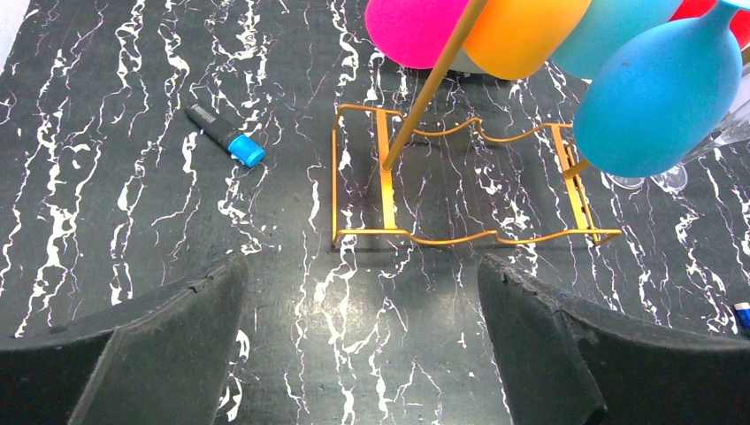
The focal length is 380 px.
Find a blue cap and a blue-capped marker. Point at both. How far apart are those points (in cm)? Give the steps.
Blue cap: pixel (243, 148), depth ≈ 42.6 cm
Blue-capped marker: pixel (222, 132), depth ≈ 42.9 cm
Difference in the image plane ≈ 3.1 cm
Depth difference = 42.9 − 42.6 = 0.3 cm
Distance = √(difference in the image plane² + depth difference²) = √(3.1² + 0.3²) = 3.1 cm
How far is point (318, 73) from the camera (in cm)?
50.7
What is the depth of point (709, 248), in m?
0.53
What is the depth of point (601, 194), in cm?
52.5
